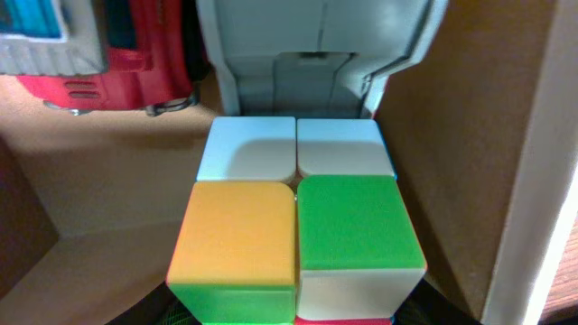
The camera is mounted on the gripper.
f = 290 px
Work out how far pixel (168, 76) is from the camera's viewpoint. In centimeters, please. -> 8.2 cm
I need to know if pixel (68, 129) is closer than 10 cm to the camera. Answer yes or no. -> No
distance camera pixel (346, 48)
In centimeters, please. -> 6.1 cm
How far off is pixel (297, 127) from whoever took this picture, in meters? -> 0.076 m
